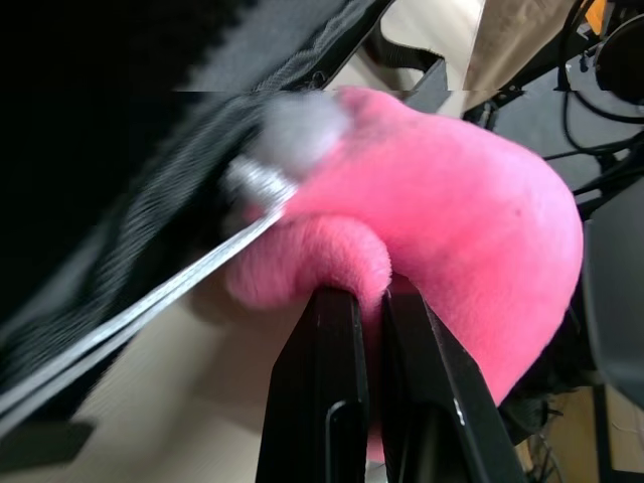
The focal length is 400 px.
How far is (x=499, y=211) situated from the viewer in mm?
89

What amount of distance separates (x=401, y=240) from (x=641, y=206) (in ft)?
0.710

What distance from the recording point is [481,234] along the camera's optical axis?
90mm

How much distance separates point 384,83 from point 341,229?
12.8 cm

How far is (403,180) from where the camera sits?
8.9 centimetres

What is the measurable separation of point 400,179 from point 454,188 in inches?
0.49

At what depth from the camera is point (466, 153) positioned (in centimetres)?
8.9

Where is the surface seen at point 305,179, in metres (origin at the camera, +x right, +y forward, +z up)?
(-0.004, 0.087, 0.013)

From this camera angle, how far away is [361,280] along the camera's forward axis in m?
0.077

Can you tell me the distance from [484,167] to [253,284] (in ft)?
0.189

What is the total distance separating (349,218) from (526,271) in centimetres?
4.3

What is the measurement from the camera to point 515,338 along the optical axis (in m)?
0.090

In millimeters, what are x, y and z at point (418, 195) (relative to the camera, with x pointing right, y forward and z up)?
(22, 90, 10)

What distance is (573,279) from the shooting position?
0.092 metres

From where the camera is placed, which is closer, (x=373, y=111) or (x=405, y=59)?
(x=373, y=111)

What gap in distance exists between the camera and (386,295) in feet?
0.254

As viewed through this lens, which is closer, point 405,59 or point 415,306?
point 415,306

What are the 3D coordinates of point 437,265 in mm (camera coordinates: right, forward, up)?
(26, 91, -6)

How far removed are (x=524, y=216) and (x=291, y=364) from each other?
2.43 inches

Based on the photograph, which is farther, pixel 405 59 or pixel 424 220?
pixel 405 59

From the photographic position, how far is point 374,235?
3.35 inches
